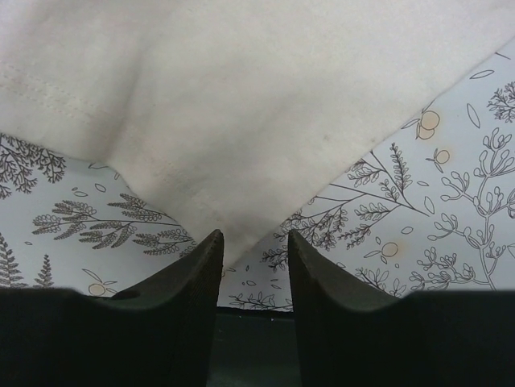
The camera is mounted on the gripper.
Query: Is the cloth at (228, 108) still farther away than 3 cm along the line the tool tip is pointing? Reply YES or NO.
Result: YES.
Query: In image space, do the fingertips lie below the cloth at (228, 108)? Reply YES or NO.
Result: YES.
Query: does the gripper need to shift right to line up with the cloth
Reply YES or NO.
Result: NO.
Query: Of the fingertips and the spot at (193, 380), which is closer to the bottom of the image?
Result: The spot at (193, 380).
